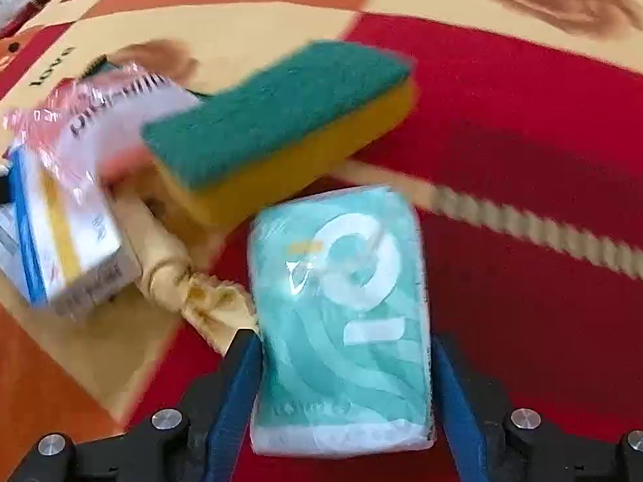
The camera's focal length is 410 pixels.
Operator: Would a ruler show the teal tissue pack as wider than 2cm?
Robot: yep
Operator: The sponge is how far from the camera (cm)? Just the number.
Robot: 14.0
